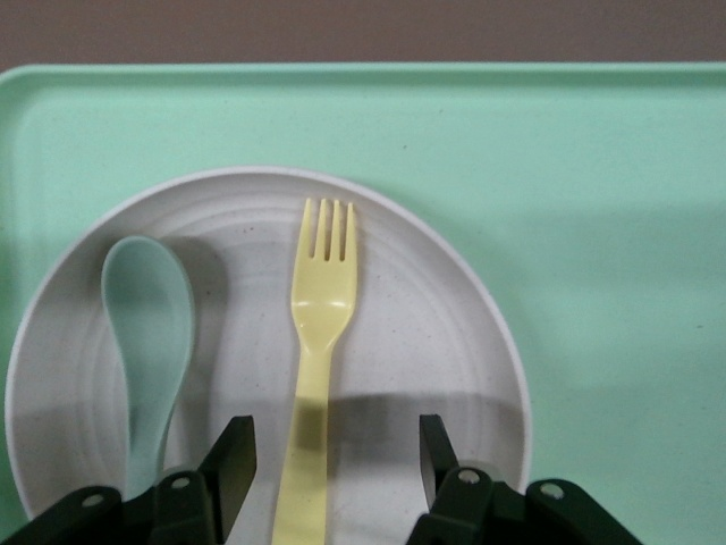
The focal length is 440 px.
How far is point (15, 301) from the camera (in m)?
0.186
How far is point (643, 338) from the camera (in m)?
0.176
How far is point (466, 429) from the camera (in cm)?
18.2
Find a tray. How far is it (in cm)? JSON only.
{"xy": [573, 178], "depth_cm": 17.3}
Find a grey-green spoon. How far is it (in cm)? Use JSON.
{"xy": [144, 283], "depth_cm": 16.5}
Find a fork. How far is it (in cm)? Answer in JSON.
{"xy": [326, 273], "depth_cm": 16.8}
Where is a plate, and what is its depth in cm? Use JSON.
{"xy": [427, 345], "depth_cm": 18.1}
